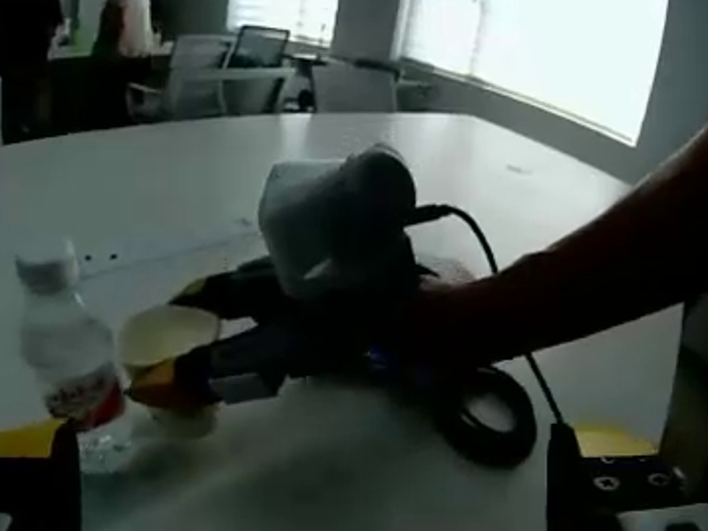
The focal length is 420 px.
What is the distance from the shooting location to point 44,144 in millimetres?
738

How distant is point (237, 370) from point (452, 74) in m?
2.891

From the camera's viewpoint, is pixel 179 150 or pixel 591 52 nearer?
pixel 179 150

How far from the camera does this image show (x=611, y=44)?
1801 millimetres

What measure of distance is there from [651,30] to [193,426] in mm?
2562

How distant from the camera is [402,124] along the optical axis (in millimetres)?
1355

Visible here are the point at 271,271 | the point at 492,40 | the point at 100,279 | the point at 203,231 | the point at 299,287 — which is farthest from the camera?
the point at 492,40

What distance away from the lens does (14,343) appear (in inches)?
12.34

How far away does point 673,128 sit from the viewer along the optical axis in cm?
165.6

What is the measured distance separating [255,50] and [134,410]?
3195 millimetres

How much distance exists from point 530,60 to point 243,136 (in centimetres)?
208.6

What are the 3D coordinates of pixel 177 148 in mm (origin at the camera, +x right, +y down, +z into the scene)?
(-372, -244, 816)

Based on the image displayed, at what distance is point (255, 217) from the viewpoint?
614 millimetres

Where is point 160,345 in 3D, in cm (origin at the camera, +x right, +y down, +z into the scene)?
(-12.7, 5.5, 25.6)

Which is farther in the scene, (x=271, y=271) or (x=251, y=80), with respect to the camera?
(x=251, y=80)

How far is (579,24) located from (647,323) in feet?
7.131

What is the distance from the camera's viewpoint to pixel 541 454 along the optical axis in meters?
0.332

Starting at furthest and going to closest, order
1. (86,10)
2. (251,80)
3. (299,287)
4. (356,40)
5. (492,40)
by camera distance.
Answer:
(86,10) → (356,40) → (492,40) → (251,80) → (299,287)

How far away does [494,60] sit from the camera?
240.8 centimetres

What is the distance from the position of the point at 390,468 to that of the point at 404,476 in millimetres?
13

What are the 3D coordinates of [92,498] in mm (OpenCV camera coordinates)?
(-181, 171, 225)

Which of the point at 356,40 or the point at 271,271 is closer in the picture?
the point at 271,271

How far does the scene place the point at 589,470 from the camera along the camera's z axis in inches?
3.01
